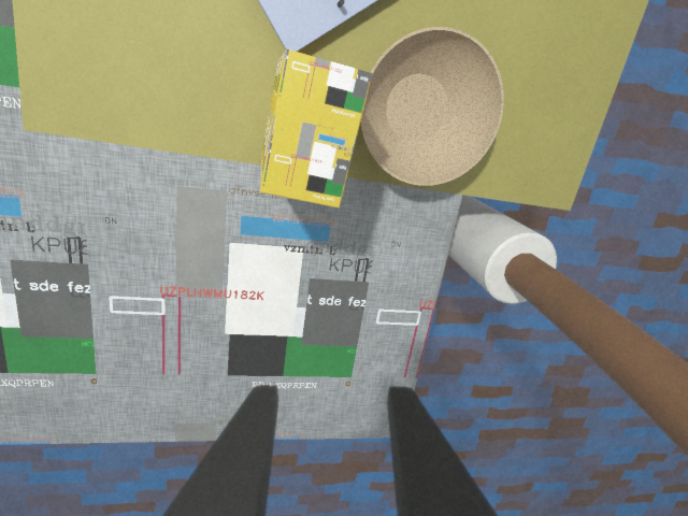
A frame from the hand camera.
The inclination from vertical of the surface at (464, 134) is 40 degrees.
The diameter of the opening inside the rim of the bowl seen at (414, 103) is 12.7 centimeters.
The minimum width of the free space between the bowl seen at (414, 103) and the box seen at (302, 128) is 1.9 centimeters.
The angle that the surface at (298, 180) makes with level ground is 0 degrees.
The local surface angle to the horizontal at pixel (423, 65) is 44 degrees.
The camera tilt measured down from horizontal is 66 degrees.
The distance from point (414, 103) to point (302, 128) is 19.2 centimeters.
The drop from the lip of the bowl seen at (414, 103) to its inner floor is 4.4 centimeters.
